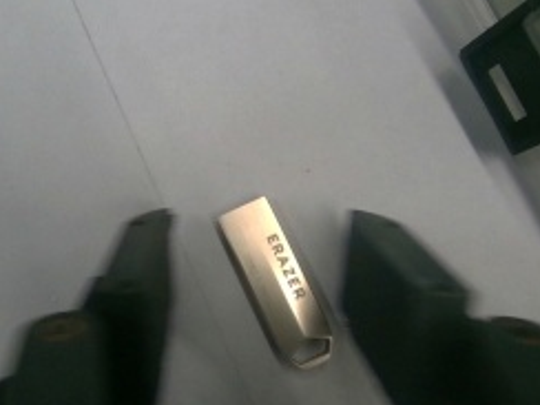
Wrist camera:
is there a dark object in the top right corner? yes, there's a dark object with a pale slot in it partly in view at the top right.
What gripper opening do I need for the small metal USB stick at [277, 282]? 0.013 m
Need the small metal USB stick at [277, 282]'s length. 0.038 m
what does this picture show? a small shiny metal usb stick marked "erazer" lies on a pale grey surface between two blurry dark gripper fingers, with part of a dark object at the top right.
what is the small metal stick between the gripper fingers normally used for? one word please storage
